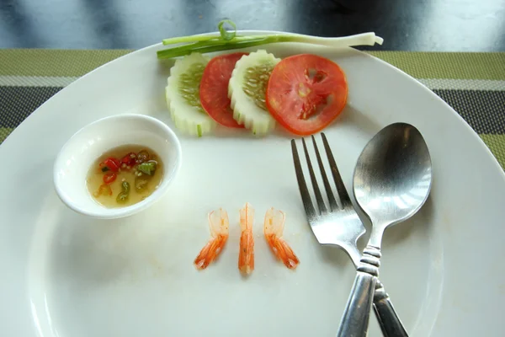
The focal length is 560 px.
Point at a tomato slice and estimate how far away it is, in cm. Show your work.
Position in the image: (306, 93)
Endpoints: (273, 117), (340, 68)
Apparent size = √((340 − 273)² + (117 − 68)²) = 83 px
True size ≈ 5.0 cm
Depth = focal length × true size ÷ apparent size = 560 × 5.0 ÷ 83 = 33.7 cm
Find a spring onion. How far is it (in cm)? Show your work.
Position in the image: (254, 40)
Endpoints: (163, 44), (380, 37)
Apparent size = √((380 − 163)² + (44 − 37)²) = 217 px
True size ≈ 13.7 cm
Depth = focal length × true size ÷ apparent size = 560 × 13.7 ÷ 217 = 35.4 cm
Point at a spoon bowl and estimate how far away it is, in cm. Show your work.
Position in the image: (393, 175)
Endpoints: (379, 246), (406, 124)
Apparent size = √((406 − 379)² + (246 − 124)²) = 125 px
True size ≈ 6.7 cm
Depth = focal length × true size ÷ apparent size = 560 × 6.7 ÷ 125 = 30.0 cm
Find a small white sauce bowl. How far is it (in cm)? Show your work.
Position in the image: (103, 142)
Endpoints: (55, 186), (172, 132)
Apparent size = √((172 − 55)² + (186 − 132)²) = 129 px
True size ≈ 7.1 cm
Depth = focal length × true size ÷ apparent size = 560 × 7.1 ÷ 129 = 30.8 cm
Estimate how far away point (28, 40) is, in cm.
42.6
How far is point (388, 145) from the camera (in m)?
0.309
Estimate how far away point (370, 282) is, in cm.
26.0
